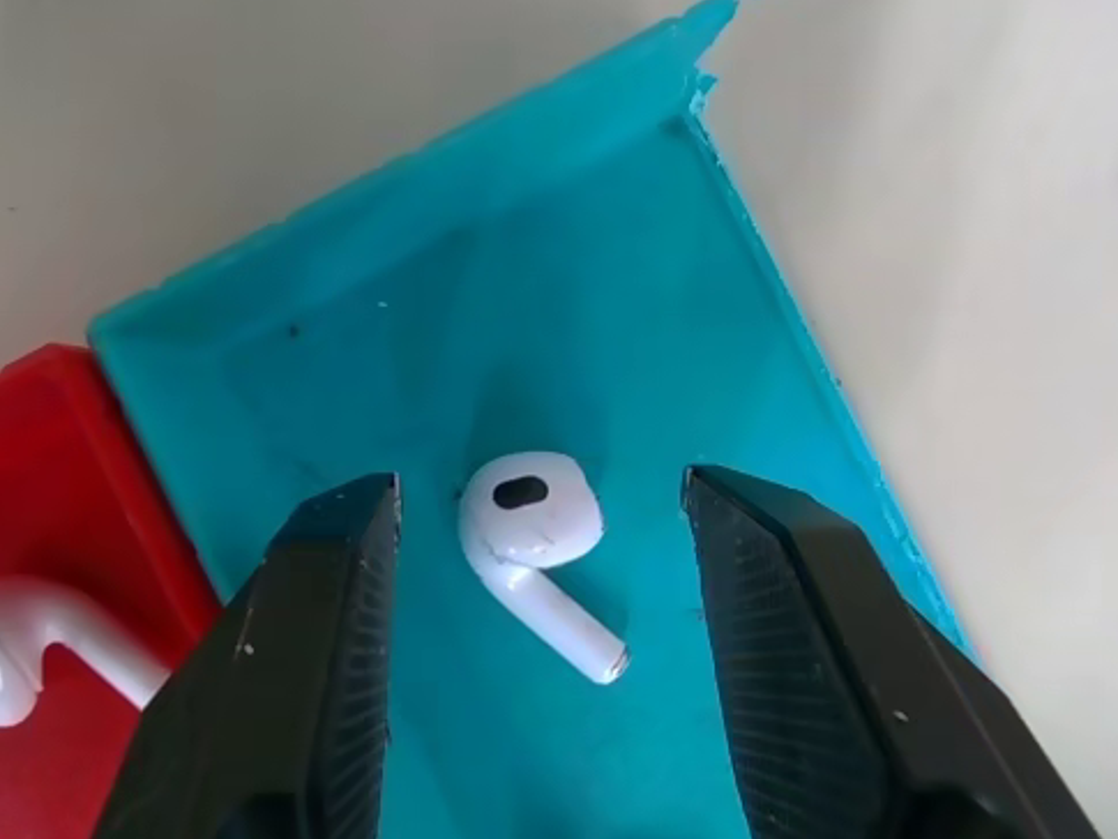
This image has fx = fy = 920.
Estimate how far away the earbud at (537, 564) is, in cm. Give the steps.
Actual size ≈ 2.7 cm
Endpoints: (517, 452), (552, 647)
Apparent size = sqrt((552 - 517)^2 + (647 - 452)^2) = 198 px
Distance = focal length * actual size / apparent size = 920 * 2.7 / 198 = 12.5 cm
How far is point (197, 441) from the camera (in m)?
0.110
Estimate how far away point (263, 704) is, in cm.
6.3
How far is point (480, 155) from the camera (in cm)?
10.9
